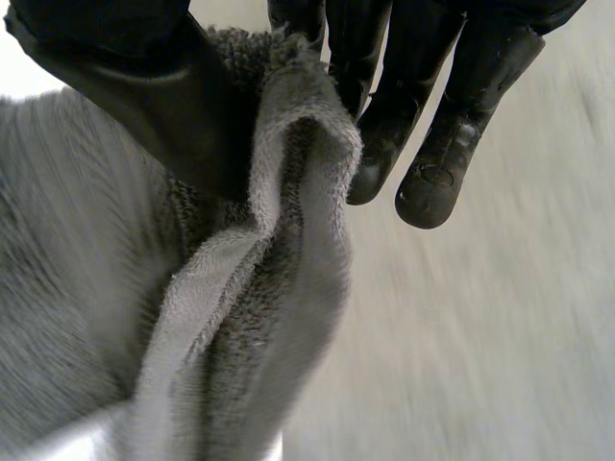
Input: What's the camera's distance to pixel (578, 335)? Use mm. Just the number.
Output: 532
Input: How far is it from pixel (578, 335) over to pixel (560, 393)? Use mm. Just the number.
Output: 91
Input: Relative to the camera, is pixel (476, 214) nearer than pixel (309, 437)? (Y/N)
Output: Y
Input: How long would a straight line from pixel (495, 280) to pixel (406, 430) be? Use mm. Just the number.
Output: 274
